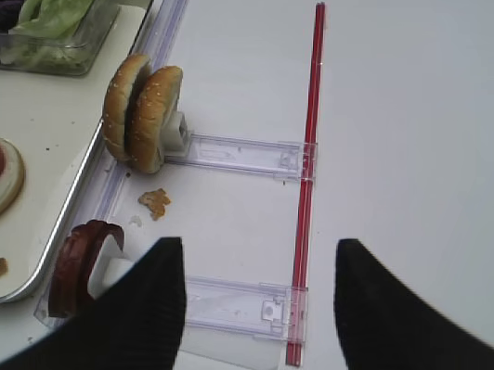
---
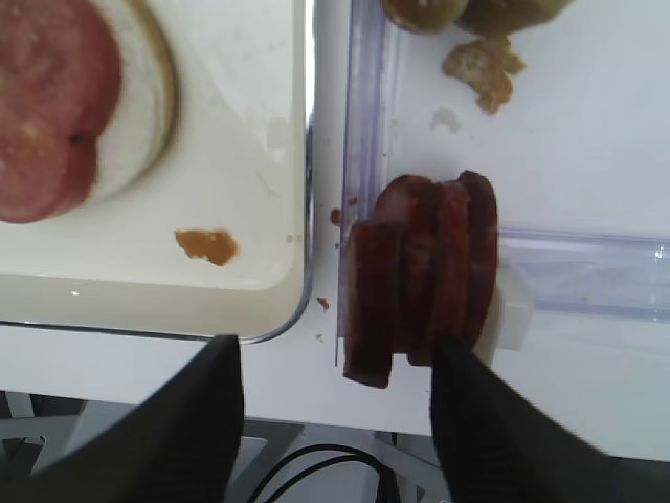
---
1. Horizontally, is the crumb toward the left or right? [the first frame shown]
Left
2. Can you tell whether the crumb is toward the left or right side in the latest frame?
Right
